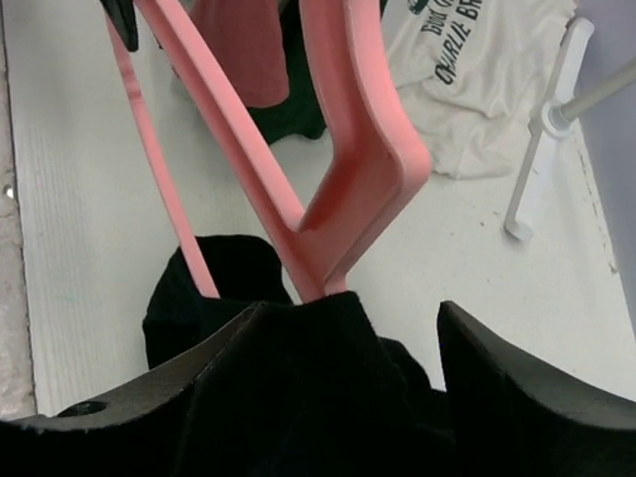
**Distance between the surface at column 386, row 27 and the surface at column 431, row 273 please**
29.7 cm

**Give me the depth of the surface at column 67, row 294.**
46.7 cm

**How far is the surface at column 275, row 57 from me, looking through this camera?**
39.1 cm

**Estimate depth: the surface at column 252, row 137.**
13.2 cm

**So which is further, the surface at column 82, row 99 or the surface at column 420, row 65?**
the surface at column 420, row 65

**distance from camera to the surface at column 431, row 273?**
57.6 cm

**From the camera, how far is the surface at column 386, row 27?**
58.5 cm

